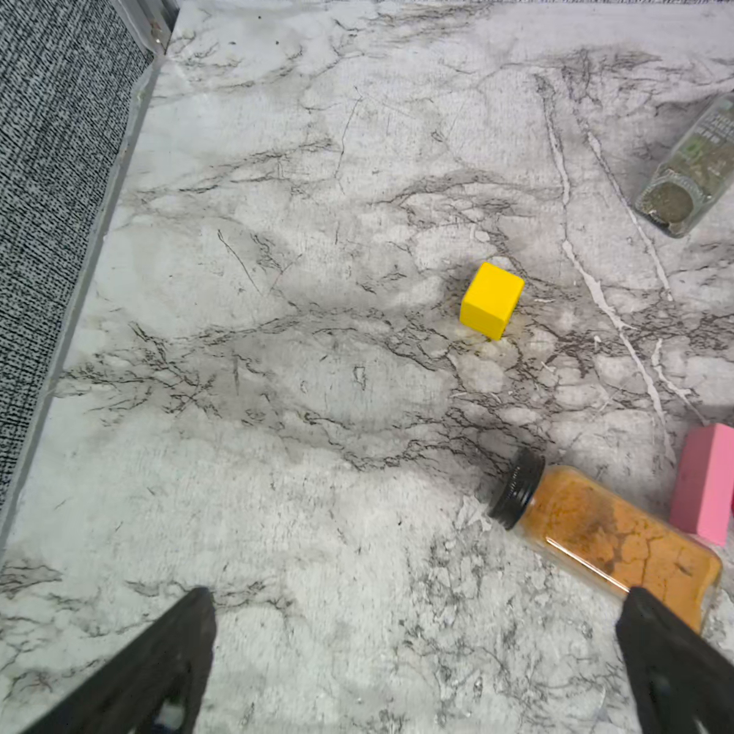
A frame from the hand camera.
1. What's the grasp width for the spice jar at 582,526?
about 4.1 centimetres
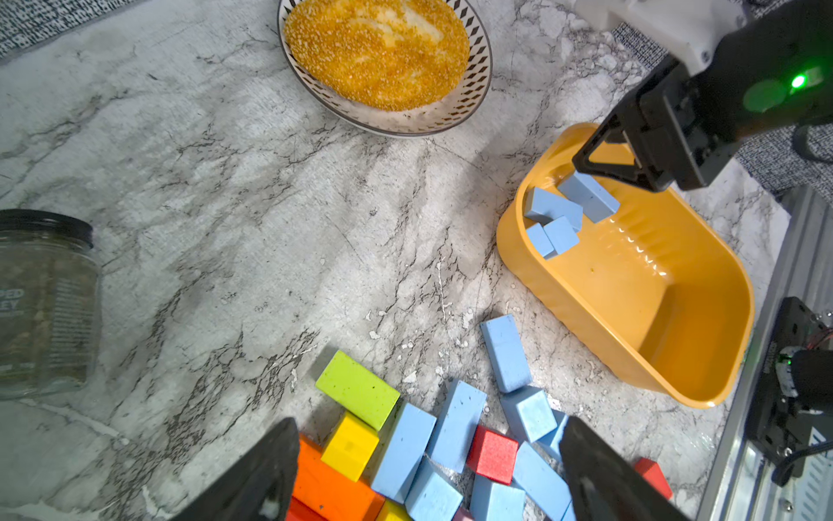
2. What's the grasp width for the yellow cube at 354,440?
about 3.0 centimetres
